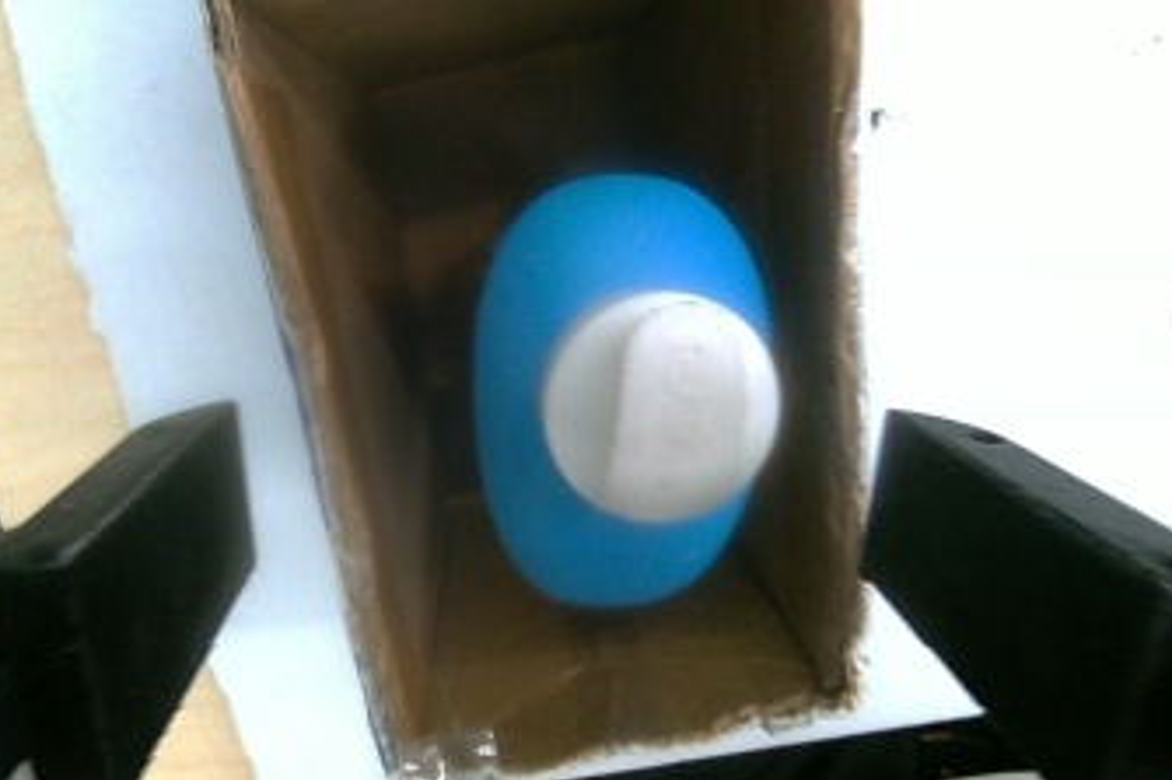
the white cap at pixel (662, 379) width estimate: 32mm
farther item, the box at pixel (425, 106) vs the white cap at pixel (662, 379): the box
